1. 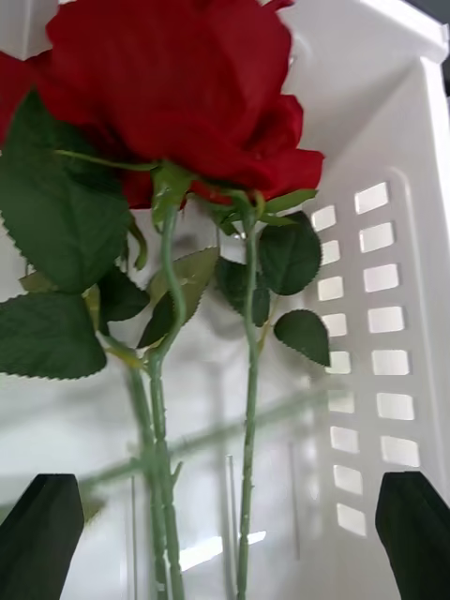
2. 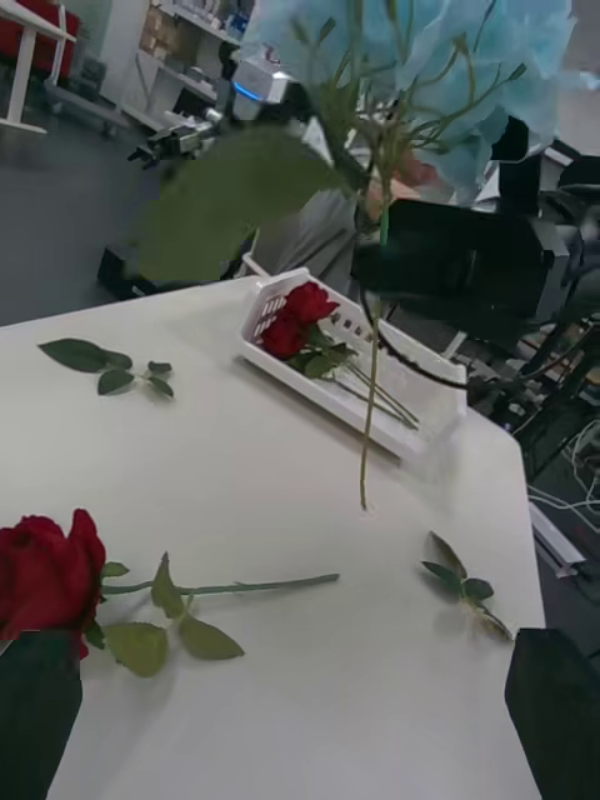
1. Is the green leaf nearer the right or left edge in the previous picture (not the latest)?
Right
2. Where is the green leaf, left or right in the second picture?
Left
